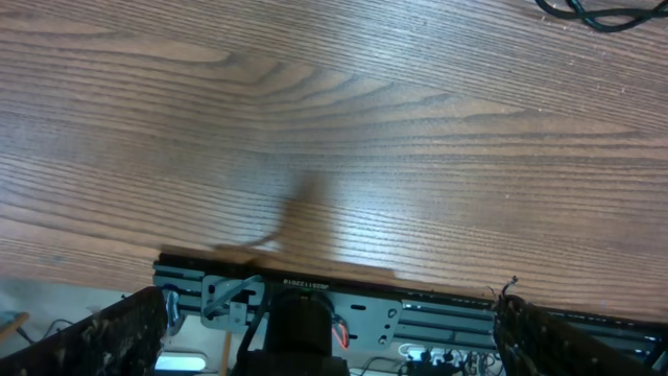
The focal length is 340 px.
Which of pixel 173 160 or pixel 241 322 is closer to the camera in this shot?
pixel 173 160

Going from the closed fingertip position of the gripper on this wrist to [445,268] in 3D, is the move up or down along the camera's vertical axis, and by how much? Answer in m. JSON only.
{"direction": "down", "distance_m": 0.052}

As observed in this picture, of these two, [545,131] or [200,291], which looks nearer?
[545,131]

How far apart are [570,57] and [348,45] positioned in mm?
183

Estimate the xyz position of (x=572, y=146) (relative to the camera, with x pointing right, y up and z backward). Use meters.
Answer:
(0.216, 0.038, -0.307)

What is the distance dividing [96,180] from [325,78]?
9.15 inches

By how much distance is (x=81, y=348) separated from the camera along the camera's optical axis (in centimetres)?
6.4

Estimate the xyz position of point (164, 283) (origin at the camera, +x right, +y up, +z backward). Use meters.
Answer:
(-0.172, -0.095, -0.337)

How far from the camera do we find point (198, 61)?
0.273 m

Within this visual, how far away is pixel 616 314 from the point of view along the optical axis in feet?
1.276

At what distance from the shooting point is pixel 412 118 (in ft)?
0.966

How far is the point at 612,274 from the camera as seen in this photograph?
14.39 inches

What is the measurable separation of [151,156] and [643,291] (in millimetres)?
536

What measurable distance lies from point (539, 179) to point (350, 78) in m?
0.202

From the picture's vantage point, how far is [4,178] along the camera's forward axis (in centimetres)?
31.2

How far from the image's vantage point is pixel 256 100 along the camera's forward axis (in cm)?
28.7

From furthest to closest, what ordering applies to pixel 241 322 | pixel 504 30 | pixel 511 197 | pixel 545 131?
pixel 241 322 > pixel 511 197 > pixel 545 131 > pixel 504 30

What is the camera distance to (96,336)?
6.8 cm

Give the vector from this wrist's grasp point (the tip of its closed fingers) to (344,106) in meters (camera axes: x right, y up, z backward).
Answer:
(0.009, 0.104, -0.194)

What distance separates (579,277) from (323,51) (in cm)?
35.8

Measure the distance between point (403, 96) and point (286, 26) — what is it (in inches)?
4.32

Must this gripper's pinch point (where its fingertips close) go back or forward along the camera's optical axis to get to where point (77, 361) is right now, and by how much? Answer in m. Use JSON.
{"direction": "back", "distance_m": 0.032}

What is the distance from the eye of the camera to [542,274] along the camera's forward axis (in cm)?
36.5

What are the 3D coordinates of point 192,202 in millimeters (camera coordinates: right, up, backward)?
(-137, -13, -324)

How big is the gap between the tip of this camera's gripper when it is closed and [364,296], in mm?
258

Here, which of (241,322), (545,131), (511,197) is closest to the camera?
(545,131)
